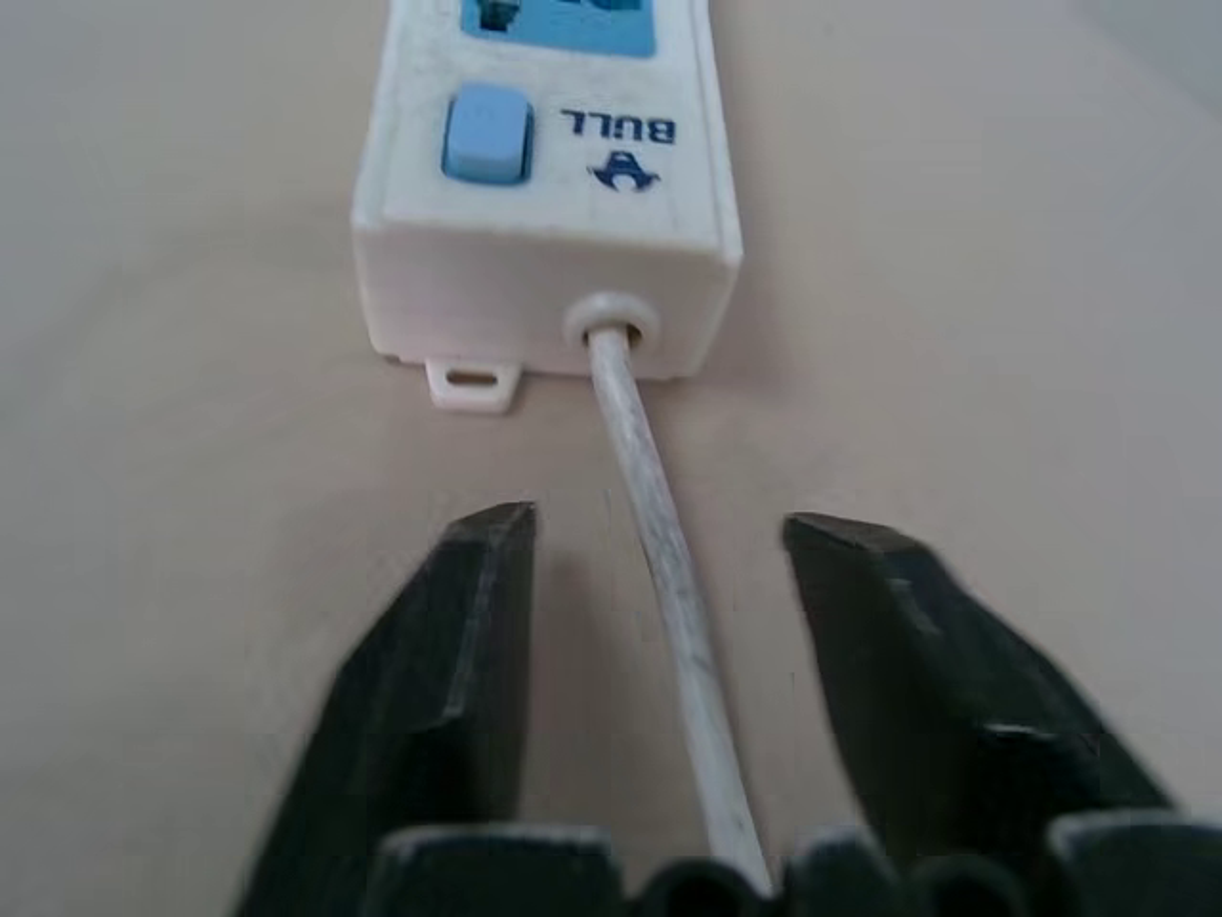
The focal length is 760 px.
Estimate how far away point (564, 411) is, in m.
0.15
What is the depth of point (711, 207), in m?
0.13
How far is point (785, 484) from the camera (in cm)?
15.3
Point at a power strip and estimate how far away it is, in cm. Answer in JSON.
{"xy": [545, 186], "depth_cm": 12.2}
